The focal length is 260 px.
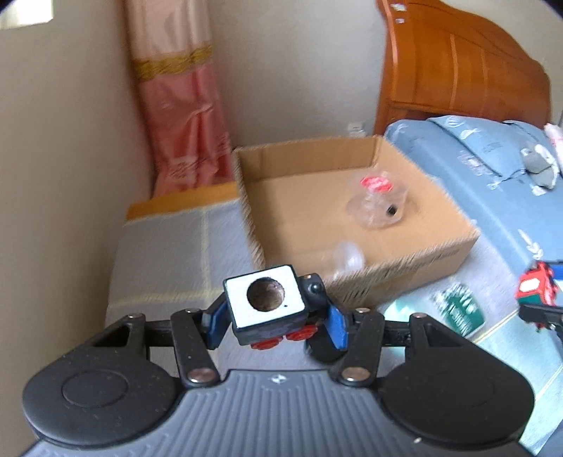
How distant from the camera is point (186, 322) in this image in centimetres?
8.8

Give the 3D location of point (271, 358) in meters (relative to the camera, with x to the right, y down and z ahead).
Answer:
(-0.007, 0.118, 0.234)

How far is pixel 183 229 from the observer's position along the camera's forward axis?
0.349 m

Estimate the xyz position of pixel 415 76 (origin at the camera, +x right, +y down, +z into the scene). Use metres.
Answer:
(0.557, -0.654, 0.818)

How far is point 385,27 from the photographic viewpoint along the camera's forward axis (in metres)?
0.799

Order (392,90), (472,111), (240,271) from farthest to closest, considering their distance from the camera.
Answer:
(472,111) → (392,90) → (240,271)

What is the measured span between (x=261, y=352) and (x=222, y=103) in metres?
0.986

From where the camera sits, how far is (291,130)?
111.2 cm

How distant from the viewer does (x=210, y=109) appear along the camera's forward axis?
2.238ft

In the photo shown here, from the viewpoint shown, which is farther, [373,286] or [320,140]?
[320,140]

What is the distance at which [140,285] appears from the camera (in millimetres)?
283

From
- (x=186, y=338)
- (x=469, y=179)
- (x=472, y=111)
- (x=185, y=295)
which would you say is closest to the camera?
(x=186, y=338)

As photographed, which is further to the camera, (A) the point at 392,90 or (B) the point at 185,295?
(A) the point at 392,90

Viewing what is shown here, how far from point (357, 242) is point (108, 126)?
20.94 inches

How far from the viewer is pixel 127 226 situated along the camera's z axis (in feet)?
1.165

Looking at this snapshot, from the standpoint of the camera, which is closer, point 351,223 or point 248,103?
point 351,223

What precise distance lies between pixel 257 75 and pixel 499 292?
1035mm

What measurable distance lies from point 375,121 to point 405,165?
84.6 cm

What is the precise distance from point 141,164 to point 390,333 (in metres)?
0.751

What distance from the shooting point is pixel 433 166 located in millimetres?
752

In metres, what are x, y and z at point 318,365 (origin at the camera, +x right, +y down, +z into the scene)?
(0.038, 0.124, 0.228)

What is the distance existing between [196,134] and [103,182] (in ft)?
1.164

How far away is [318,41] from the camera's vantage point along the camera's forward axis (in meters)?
0.837
